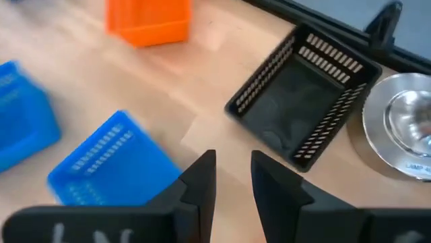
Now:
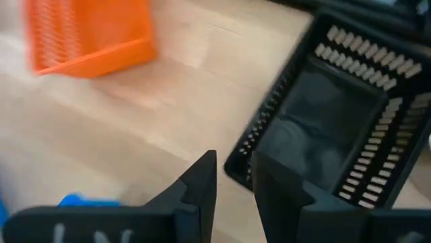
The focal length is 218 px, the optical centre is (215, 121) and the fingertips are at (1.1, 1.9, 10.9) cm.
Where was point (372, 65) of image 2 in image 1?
[333, 63]
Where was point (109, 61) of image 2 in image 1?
[156, 35]
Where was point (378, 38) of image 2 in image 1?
[338, 44]
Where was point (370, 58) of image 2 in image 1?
[332, 57]
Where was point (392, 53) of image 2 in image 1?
[345, 56]
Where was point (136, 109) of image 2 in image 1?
[165, 73]
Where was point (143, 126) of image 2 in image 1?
[169, 85]
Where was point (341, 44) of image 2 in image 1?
[314, 45]
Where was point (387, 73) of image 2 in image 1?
[344, 70]
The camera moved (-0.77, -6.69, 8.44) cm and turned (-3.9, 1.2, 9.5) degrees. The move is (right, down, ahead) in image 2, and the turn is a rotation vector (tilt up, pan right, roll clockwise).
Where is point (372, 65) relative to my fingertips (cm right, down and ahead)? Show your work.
Same point in image 1: (333, 63)
Lens distortion: small
Corrected for the turn = (333, 63) rotated by (3.9, -1.2, -9.5) degrees = (317, 29)
Shift in x = 317 − 372 = -55 px
Pixels from centre = 317 − 215 = 102 px
Depth = (focal length × move right − pixels from centre × move ahead) ÷ shift = (218 × (-0.77) − 102 × 8.44) ÷ (-55) = (-167.86 − 860.88) ÷ (-55) = -1028.74 ÷ (-55) = 18.7 cm
Right of the camera ≈ 13.6 cm
Down from the camera ≈ -4.9 cm
From the fingertips = (right, down, depth) − fingertips = (13.6, -4.9, 18.7) − (1.1, 1.9, 10.9) = (12.5, -6.8, 7.8) cm
Between the fingers? no
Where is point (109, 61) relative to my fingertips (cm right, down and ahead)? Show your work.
Same point in image 1: (156, 35)
Lens distortion: small
Corrected for the turn = (156, 35) rotated by (3.9, -1.2, -9.5) degrees = (134, 29)
Shift in y = 29 − 61 = -32 px
Pixels from centre = 29 − 121 = -92 px
Depth = (focal length × move down − pixels from centre × move ahead) ÷ shift = (218 × (-6.69) − (-92) × 8.44) ÷ (-32) = (-1458.42 − (-776.48)) ÷ (-32) = -681.94 ÷ (-32) = 21.3 cm
Right of the camera = (x − centre x) × depth ÷ focal length = (109 − 215) × 21.3 ÷ 218 = -10.4 cm
Down from the camera = (y − centre y) × depth ÷ focal length = (61 − 121) × 21.3 ÷ 218 = -5.9 cm
From the fingertips = (right, down, depth) − fingertips = (-10.4, -5.9, 21.3) − (1.1, 1.9, 10.9) = (-11.5, -7.8, 10.4) cm
Between the fingers? no
